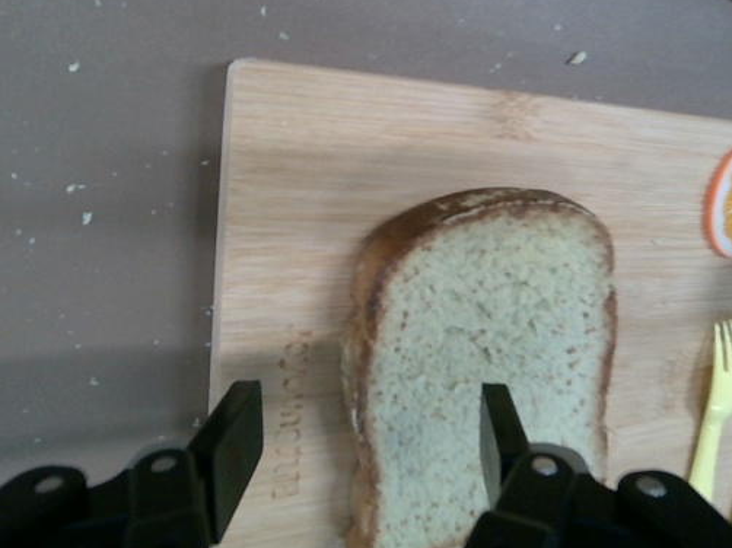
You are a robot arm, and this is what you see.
[request] Which vertical way does the arm shift, in its camera's picture, to aim straight at the wooden cutting board @ column 305, row 188? Return JSON.
[reply] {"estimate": "up"}
[request] Say the depth of the wooden cutting board @ column 305, row 188. Answer in meters. Return JSON.
[reply] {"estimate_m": 0.183}
[request] Should the TCP slide left or right to align with the wooden cutting board @ column 305, row 188? Return JSON.
[reply] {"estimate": "left"}
